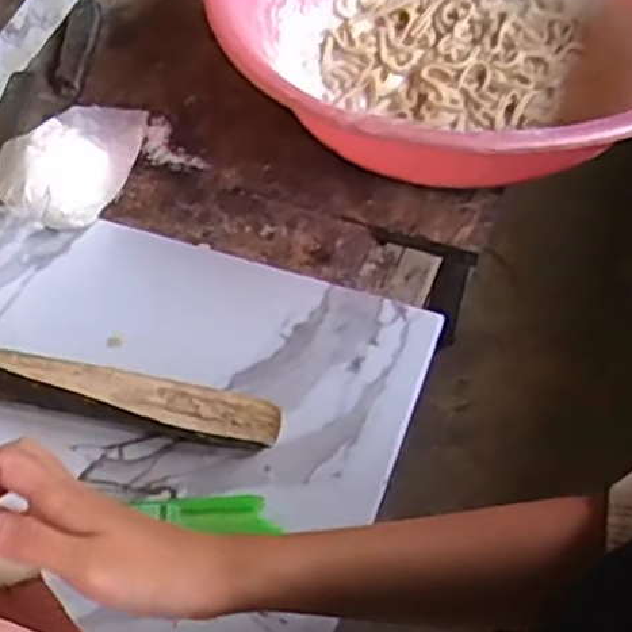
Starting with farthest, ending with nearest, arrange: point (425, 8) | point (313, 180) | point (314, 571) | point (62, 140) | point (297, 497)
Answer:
point (425, 8), point (313, 180), point (62, 140), point (297, 497), point (314, 571)

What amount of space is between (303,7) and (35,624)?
0.626 metres

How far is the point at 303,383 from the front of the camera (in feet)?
1.925

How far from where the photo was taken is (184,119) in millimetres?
750

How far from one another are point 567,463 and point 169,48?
1.205 meters

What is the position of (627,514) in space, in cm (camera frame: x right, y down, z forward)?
(13.4, 8.7, 38.1)

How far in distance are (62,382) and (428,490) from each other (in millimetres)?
1135

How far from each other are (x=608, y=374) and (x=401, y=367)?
3.901 feet

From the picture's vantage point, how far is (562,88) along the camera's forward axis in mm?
755

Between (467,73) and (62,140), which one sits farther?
(467,73)

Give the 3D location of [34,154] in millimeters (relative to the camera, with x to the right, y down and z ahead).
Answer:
(-218, -125, 625)

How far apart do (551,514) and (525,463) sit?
4.295 ft

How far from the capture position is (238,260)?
648mm

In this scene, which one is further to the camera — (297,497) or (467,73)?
(467,73)

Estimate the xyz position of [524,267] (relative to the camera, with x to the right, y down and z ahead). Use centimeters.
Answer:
(41.5, -9.7, 176.1)

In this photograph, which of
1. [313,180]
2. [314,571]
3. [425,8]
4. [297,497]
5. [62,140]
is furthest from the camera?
[425,8]

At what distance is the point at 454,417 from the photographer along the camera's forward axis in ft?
5.117

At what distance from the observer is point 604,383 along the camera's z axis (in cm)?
166.3

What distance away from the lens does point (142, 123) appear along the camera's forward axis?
743mm

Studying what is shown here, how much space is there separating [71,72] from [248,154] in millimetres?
199

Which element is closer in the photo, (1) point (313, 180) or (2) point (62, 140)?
(2) point (62, 140)

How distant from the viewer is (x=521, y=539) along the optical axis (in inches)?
15.21

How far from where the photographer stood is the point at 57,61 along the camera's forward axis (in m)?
0.782
